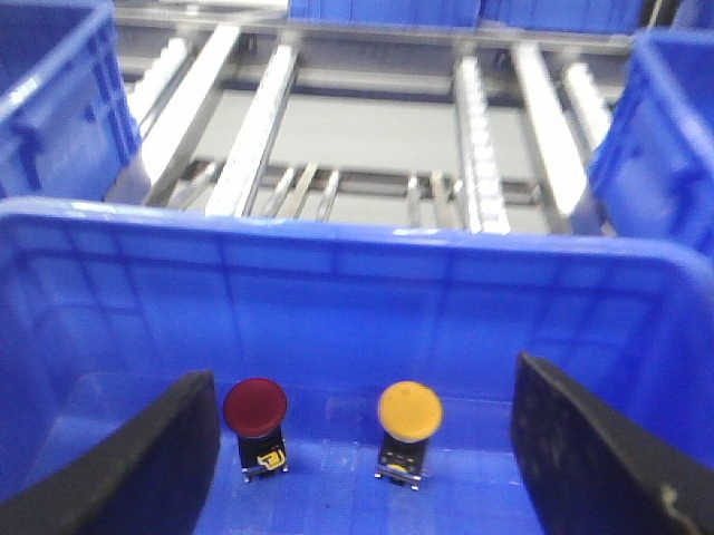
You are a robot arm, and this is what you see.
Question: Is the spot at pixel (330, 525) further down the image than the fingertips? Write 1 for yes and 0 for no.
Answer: 1.

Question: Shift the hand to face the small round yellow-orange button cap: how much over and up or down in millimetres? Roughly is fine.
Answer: Aligning the claw with the small round yellow-orange button cap in the tool frame takes 31 mm right and 131 mm down.

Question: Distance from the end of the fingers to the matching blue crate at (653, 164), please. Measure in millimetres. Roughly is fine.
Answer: Measured from the fingertips, the matching blue crate at (653, 164) is 444 mm away.

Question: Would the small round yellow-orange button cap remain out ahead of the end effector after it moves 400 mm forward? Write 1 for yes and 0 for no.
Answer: 0

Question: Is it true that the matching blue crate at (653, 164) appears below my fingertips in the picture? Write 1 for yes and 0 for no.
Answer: 0.

